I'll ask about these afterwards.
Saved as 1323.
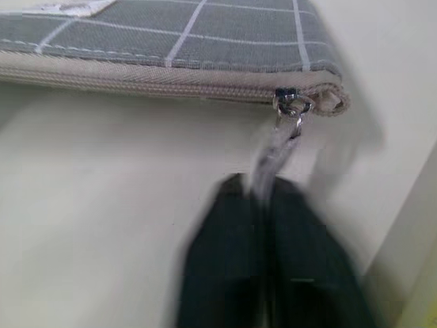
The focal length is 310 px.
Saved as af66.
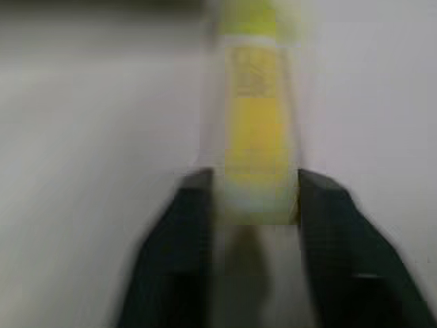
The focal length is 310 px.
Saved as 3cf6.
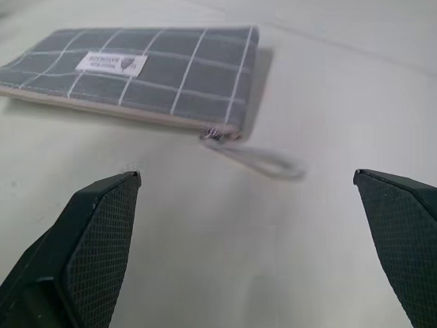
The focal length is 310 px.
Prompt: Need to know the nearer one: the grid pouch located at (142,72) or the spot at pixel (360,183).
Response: The spot at pixel (360,183).

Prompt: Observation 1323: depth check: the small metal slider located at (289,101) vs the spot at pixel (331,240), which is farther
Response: The small metal slider located at (289,101).

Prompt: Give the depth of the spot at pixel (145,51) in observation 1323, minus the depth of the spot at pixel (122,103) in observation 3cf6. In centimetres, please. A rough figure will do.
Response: -14 centimeters.

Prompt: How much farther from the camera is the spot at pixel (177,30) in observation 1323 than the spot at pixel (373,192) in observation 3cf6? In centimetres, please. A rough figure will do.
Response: 2 centimeters.

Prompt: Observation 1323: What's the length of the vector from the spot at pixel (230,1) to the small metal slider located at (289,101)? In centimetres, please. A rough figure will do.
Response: About 8 centimeters.

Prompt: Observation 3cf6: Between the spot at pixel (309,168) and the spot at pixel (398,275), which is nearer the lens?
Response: The spot at pixel (398,275).

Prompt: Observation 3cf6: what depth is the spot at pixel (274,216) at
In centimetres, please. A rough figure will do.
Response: About 18 centimeters.

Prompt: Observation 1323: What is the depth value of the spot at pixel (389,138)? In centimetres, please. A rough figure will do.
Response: About 12 centimeters.

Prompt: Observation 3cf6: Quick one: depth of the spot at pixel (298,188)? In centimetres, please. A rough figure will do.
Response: About 20 centimeters.

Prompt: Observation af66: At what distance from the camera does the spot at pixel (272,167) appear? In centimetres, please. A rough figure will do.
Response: About 9 centimeters.

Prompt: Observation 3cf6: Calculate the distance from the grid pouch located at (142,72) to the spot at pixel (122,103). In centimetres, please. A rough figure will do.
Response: About 4 centimeters.

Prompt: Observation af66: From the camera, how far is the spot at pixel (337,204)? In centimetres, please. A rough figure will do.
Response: About 7 centimeters.

